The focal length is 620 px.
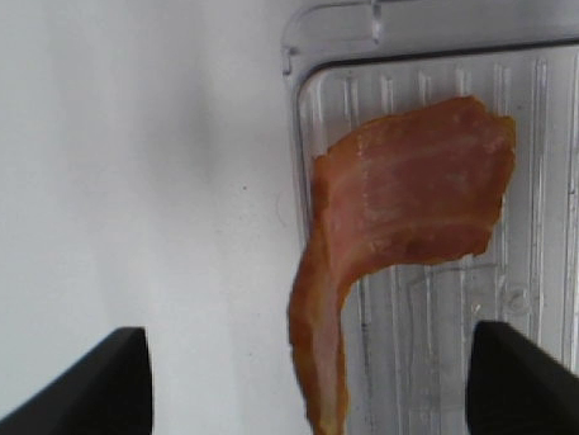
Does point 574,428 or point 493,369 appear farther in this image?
point 493,369

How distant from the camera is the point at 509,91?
7.15 inches

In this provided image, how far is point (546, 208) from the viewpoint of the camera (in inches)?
7.60

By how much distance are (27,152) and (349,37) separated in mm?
100

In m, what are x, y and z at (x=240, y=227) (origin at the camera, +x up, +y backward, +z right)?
(-0.003, -0.196, -0.015)

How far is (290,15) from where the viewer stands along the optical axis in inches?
6.92

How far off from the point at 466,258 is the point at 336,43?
79mm

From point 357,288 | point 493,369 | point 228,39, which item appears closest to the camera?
point 493,369

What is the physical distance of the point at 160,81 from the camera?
7.15 inches

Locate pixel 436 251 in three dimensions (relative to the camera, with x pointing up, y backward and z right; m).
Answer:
(-0.011, -0.194, 0.046)

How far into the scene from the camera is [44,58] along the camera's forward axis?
7.07 inches

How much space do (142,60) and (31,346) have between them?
101mm

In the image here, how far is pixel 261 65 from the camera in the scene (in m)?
0.18

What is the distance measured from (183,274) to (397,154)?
77 millimetres

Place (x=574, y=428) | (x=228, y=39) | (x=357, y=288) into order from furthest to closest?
(x=357, y=288) → (x=228, y=39) → (x=574, y=428)

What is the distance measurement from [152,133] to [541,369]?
12.9 centimetres

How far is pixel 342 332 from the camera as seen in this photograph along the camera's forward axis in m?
0.20

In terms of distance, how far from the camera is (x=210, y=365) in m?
0.21

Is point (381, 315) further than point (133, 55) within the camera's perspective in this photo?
Yes

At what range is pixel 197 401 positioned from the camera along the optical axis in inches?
8.48

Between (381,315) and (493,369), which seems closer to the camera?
(493,369)

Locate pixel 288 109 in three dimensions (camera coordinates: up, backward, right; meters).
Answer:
(0.032, -0.184, 0.000)

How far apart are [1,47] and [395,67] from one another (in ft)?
0.37
